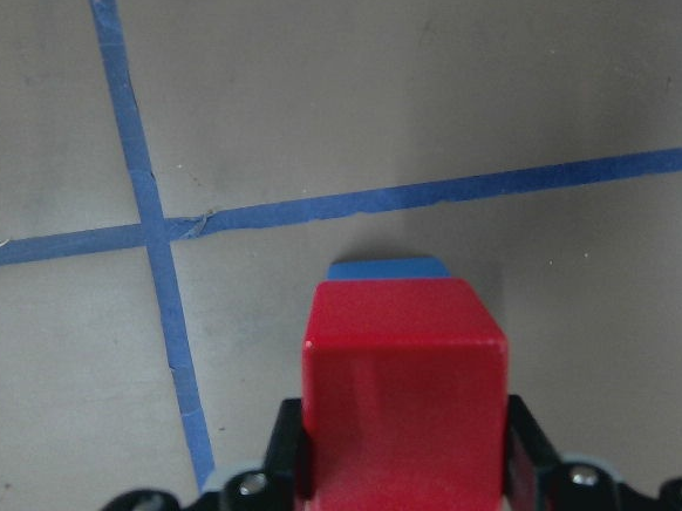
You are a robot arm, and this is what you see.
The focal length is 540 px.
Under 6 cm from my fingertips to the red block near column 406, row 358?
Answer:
Yep.
